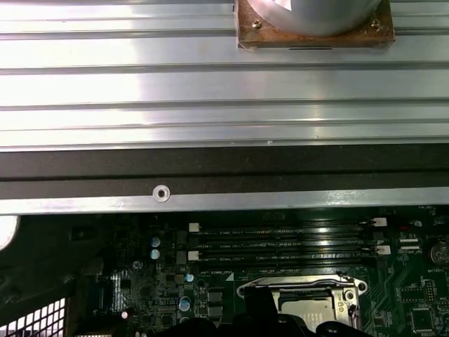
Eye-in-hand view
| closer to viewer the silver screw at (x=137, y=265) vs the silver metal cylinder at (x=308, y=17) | The silver screw. |
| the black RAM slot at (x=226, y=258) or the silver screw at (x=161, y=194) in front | The silver screw. |
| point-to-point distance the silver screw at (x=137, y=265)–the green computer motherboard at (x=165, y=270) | 2cm. |
